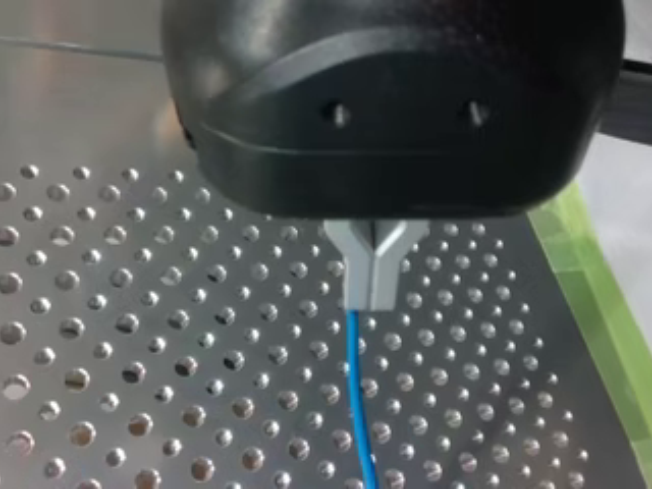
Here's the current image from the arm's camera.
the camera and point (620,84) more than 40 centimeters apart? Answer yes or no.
yes
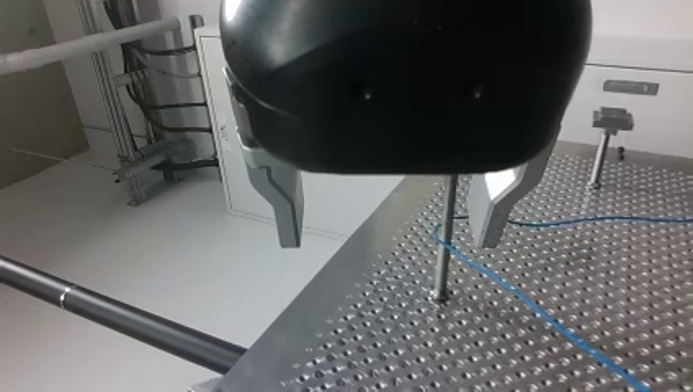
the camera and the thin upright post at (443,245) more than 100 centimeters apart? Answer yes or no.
no
